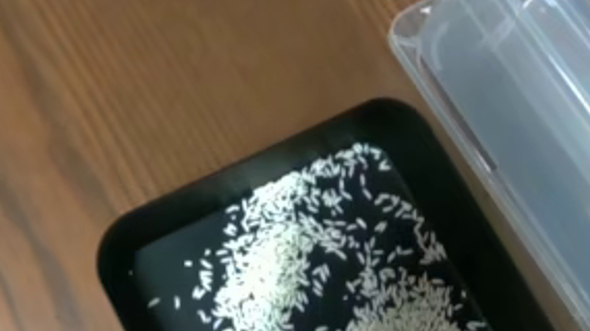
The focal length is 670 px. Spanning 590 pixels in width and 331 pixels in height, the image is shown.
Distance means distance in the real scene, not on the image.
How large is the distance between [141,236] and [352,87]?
15.5cm

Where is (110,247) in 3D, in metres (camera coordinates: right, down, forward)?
(-0.096, 0.043, 0.343)

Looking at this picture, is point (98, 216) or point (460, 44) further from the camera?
point (460, 44)

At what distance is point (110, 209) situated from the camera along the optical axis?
1.159 feet

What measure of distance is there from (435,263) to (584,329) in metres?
0.10

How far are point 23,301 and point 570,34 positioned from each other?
0.37 metres

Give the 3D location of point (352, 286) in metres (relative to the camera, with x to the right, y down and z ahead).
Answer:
(0.031, 0.066, 0.364)

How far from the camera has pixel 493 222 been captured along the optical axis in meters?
0.40

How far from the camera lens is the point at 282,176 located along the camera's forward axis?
375mm

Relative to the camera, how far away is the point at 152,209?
35.1cm

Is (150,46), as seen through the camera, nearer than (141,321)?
No

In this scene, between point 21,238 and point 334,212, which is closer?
point 21,238

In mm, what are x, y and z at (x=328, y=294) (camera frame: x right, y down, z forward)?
(17, 69, 360)

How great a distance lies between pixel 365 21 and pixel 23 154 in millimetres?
219

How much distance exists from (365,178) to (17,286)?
19.6 centimetres

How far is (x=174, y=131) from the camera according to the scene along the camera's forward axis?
1.234 feet

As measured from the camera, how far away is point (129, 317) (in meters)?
0.33

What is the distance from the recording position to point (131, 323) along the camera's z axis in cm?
33.3

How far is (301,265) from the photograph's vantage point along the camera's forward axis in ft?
1.19

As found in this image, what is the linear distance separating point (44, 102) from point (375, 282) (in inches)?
8.16

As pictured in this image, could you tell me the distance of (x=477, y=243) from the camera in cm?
38.1
